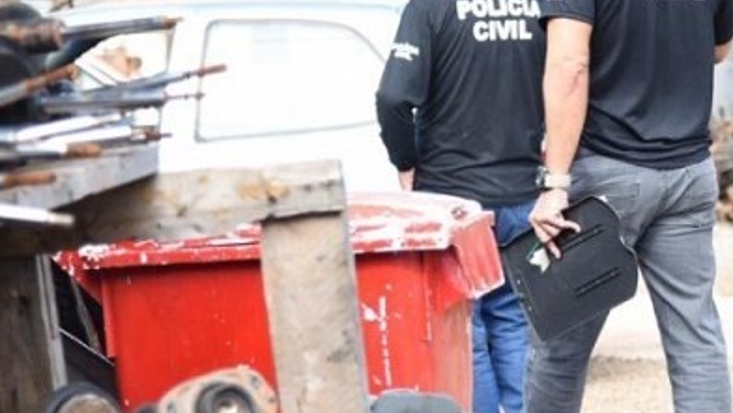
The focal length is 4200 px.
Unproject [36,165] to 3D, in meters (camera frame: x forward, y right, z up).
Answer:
(6.71, -0.53, 0.07)

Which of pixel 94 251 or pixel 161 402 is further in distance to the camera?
pixel 94 251

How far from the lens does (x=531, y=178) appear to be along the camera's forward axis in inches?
545

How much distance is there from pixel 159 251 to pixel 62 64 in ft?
10.4

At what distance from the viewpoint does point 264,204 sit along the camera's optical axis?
7348 millimetres

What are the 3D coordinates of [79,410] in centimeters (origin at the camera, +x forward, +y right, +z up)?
(766, -52, -37)

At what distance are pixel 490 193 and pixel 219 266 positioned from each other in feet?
9.43

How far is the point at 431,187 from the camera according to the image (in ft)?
45.7

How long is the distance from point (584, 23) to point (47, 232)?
4.34 metres

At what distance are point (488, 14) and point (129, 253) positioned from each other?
10.1 feet

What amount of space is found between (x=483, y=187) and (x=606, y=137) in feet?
5.21

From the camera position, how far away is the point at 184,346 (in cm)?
1091

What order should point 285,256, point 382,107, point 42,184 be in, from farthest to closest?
point 382,107, point 285,256, point 42,184

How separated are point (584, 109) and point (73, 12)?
21.1 feet

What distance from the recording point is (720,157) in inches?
1329

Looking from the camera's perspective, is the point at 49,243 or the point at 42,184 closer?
the point at 42,184

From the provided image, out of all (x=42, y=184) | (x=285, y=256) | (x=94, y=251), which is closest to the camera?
(x=42, y=184)

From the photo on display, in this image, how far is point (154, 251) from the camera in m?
10.9

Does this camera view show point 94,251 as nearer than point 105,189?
No

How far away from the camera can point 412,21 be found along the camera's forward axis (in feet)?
45.2

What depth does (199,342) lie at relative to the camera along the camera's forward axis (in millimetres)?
10919

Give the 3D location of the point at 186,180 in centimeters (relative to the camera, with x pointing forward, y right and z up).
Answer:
(749, -32, 5)

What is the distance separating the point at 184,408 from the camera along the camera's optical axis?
702 cm
